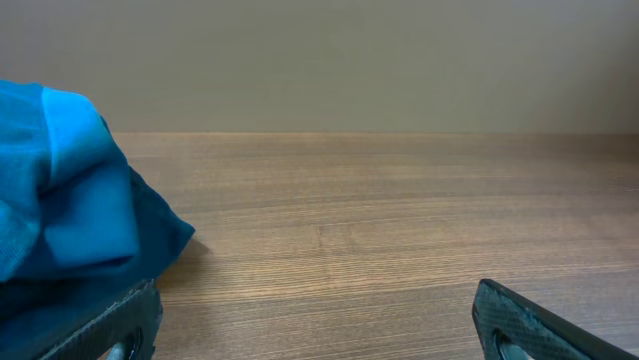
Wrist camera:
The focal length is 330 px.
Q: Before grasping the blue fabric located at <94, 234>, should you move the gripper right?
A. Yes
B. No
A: B
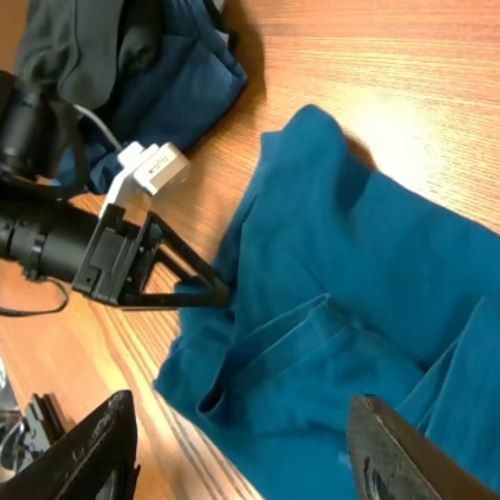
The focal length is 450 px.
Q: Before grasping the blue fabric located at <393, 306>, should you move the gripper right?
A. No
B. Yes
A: B
